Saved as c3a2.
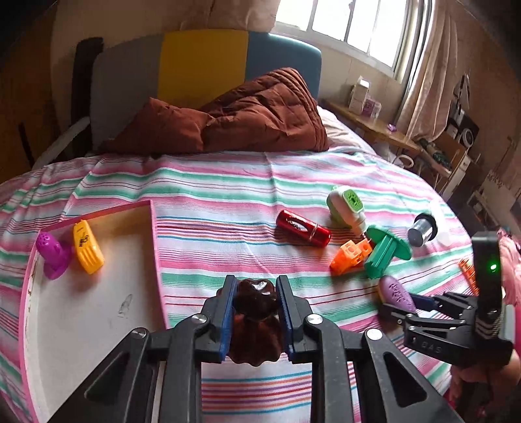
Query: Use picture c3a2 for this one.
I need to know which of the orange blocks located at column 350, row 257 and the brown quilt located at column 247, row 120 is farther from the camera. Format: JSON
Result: {"result": "brown quilt"}
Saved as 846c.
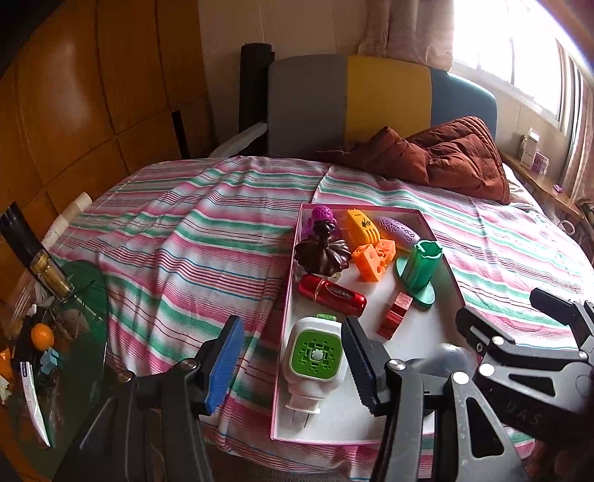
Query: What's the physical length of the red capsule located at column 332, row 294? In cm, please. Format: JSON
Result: {"result_cm": 7.2}
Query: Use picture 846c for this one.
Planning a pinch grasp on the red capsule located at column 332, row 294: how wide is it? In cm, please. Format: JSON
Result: {"result_cm": 2.5}
